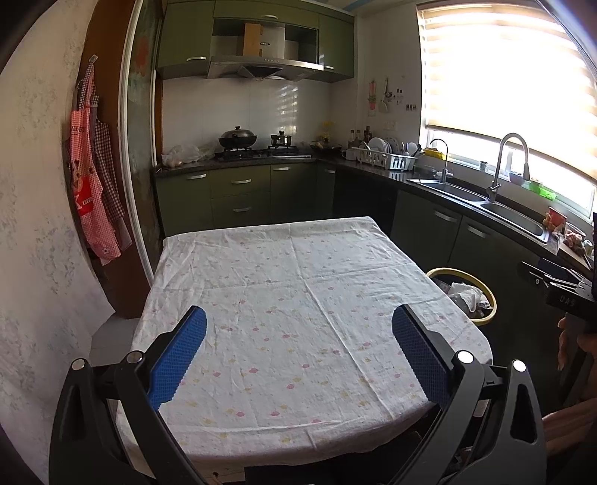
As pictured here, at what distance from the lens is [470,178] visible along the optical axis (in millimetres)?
1117

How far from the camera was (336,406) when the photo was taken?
22.3cm

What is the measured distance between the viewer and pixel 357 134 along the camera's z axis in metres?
1.875

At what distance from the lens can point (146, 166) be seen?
1197mm

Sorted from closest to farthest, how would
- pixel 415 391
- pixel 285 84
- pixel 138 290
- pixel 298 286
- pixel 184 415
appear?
1. pixel 184 415
2. pixel 415 391
3. pixel 298 286
4. pixel 138 290
5. pixel 285 84

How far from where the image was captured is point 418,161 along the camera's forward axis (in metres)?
1.447

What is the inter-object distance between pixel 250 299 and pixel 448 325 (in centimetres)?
36.5

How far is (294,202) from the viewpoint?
185.4 centimetres

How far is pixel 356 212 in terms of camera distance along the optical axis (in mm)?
1462

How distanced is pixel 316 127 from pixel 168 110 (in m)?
1.468

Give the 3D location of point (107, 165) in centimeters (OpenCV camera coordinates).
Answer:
(-88.9, -38.1, 76.0)

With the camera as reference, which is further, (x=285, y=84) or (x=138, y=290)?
(x=285, y=84)

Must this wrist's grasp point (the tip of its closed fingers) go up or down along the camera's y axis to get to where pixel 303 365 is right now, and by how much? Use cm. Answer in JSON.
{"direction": "down", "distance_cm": 12.6}

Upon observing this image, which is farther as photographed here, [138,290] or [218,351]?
[138,290]

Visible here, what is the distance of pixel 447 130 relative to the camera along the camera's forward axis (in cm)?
120.9

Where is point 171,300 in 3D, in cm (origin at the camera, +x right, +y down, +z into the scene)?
(-23.3, 10.2, 37.5)

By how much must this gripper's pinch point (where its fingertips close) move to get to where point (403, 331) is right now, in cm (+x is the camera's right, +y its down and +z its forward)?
(5.1, 0.5, -3.6)

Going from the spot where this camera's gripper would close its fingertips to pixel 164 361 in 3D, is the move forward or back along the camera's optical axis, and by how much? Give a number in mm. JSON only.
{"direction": "back", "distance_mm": 63}

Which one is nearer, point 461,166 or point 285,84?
point 461,166

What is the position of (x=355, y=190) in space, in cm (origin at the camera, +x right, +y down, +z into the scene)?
(38.5, -36.0, 142.3)

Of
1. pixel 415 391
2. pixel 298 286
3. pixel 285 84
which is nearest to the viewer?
pixel 415 391

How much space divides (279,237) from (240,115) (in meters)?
1.742

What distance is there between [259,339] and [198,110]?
80.64 inches

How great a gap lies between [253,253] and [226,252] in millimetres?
67

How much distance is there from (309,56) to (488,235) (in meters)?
2.032

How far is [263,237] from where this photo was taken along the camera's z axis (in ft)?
1.974

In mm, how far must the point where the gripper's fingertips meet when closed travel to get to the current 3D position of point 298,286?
307
